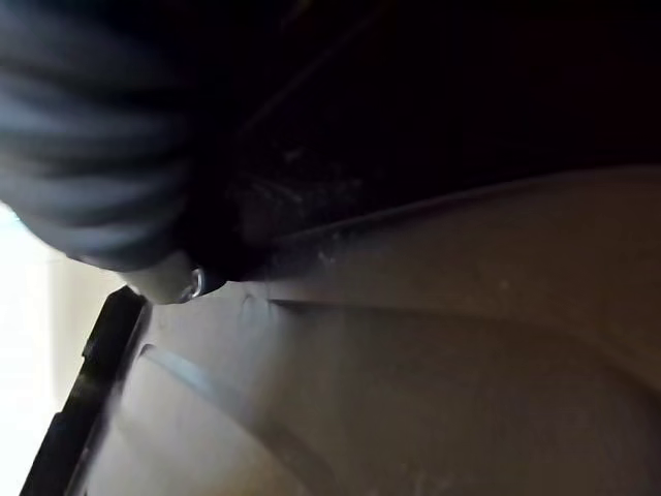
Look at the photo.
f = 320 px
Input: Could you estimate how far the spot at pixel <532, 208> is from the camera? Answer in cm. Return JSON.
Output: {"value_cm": 7.8}
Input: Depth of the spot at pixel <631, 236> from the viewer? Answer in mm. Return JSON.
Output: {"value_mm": 65}
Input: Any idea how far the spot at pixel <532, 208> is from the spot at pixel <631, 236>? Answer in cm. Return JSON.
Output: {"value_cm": 1.9}
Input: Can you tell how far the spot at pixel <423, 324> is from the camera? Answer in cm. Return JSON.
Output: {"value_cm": 9.1}
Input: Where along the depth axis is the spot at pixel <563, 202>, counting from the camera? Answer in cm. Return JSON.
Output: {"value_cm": 7.4}
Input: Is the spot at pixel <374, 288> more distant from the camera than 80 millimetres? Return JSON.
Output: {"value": true}
